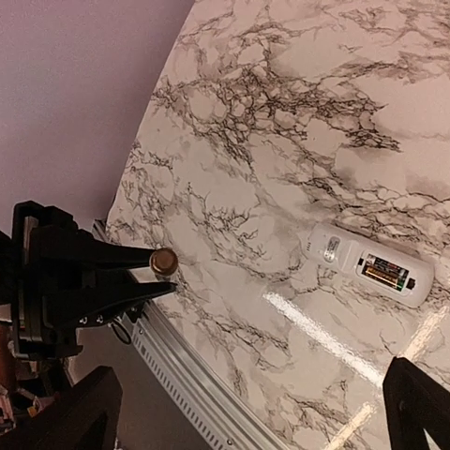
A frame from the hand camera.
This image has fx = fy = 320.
How far past the fingertips, in the pointing direction, is the batteries located at 385,272? (Unit: centimetres)
17.7
Where does the batteries located at 385,272 sit, left or right, with respect to the gripper?
right
